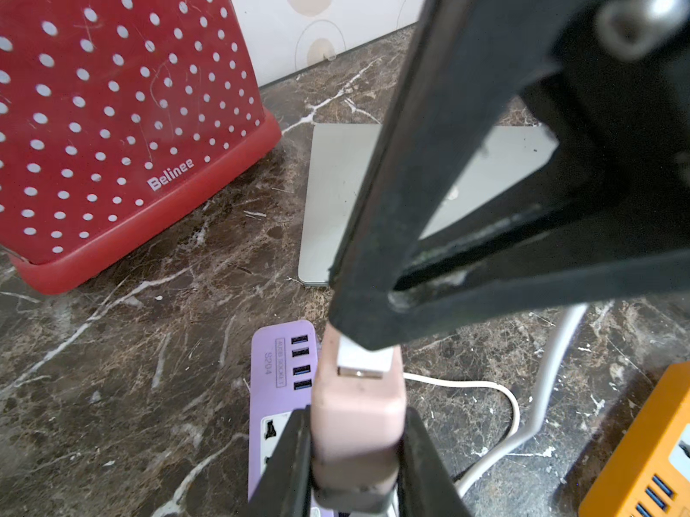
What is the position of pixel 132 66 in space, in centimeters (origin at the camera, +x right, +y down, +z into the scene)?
(-15.4, -13.0, 21.4)

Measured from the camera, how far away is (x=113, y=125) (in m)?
0.223

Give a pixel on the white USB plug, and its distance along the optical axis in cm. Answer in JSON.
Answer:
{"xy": [362, 359], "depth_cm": 7.4}

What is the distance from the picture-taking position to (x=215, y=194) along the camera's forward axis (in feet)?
1.103

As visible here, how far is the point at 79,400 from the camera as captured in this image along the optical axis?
236mm

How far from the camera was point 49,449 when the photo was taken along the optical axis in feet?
0.721

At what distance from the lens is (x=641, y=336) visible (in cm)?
25.2

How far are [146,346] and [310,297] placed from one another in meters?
0.145

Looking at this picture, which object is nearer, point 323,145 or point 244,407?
point 244,407

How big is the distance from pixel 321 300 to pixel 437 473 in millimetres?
212

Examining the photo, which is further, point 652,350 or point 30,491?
point 652,350

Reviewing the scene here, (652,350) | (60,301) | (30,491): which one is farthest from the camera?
(60,301)

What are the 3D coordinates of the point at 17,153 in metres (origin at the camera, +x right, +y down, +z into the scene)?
(-0.213, -0.064, 0.194)

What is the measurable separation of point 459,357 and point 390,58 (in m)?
0.448

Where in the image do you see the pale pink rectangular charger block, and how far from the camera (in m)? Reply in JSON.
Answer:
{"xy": [359, 403], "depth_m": 0.071}

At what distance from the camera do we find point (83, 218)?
0.795 feet

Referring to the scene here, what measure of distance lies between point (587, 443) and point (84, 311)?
0.435 metres

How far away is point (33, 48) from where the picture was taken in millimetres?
175

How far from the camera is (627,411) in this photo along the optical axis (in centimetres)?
22.4
